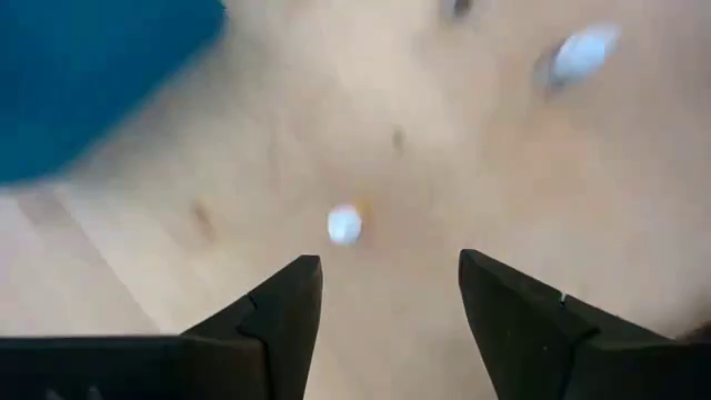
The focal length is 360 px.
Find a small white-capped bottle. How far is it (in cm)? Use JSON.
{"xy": [346, 226], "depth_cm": 21.1}
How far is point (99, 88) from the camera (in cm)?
17.4
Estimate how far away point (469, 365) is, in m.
0.220
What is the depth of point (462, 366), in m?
0.221
